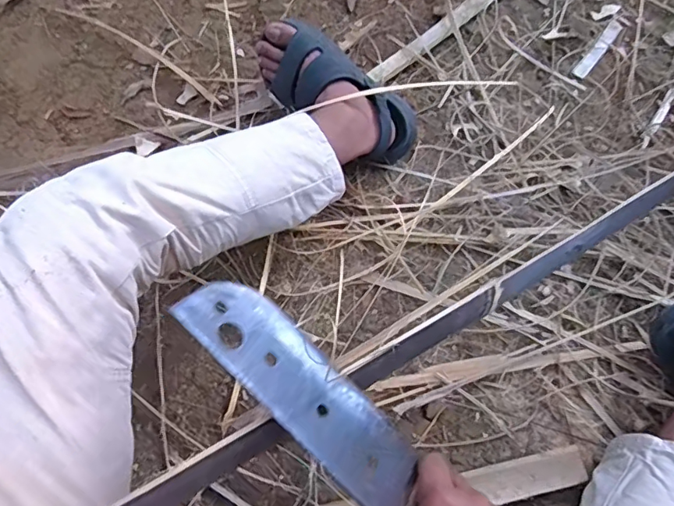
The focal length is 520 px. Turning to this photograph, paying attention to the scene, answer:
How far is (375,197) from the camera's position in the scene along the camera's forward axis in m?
0.741

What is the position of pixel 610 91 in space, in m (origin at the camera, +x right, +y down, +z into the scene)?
(0.435, -0.256, 0.821)

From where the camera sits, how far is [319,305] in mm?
697

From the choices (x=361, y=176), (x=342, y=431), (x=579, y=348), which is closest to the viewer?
(x=342, y=431)

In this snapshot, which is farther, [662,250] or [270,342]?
[662,250]

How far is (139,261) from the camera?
0.479m

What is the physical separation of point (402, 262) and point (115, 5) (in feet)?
2.348

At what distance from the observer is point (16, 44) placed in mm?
894

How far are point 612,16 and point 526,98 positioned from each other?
0.236 meters

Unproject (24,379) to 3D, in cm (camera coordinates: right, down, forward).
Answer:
(-24.1, 9.8, 39.7)

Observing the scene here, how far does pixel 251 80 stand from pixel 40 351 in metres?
0.556

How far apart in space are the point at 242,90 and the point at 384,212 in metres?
0.301

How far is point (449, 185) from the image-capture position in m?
0.750

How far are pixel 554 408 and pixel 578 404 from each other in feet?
0.106

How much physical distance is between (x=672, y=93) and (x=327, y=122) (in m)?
0.585

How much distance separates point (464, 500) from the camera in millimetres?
346

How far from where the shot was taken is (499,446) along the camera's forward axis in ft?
2.056

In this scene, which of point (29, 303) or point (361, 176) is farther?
point (361, 176)

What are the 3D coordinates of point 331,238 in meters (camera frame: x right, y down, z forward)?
(-0.007, -0.020, 0.726)

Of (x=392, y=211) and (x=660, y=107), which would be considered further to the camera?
(x=660, y=107)

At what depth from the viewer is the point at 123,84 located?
2.779 ft

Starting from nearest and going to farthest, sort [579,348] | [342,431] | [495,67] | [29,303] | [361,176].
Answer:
[342,431]
[29,303]
[579,348]
[361,176]
[495,67]

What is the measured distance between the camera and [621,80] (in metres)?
0.835
